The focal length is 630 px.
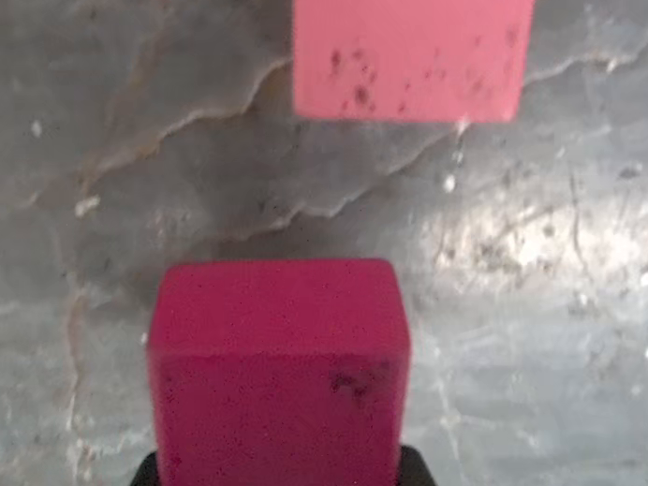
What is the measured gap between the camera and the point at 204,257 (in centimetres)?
10.8

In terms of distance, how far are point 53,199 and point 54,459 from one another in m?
0.057

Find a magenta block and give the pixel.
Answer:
(273,385)

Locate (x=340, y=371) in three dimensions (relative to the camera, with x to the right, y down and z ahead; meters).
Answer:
(0.001, 0.012, 0.071)

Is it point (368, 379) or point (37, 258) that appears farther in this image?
point (37, 258)

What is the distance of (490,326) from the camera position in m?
0.114

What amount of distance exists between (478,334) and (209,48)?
0.065 metres

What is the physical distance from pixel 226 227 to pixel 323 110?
0.109ft

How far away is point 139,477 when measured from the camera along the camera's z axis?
0.085 metres

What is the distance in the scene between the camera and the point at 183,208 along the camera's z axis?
0.103m

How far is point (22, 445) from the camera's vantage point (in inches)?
5.12

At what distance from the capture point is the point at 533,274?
10.9cm

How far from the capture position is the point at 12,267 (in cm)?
10.9

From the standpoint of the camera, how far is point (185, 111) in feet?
0.310

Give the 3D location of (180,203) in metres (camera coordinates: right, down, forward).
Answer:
(-0.024, -0.007, 0.103)

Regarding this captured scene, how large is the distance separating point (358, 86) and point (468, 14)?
0.61 inches

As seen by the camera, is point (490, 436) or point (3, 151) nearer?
point (3, 151)
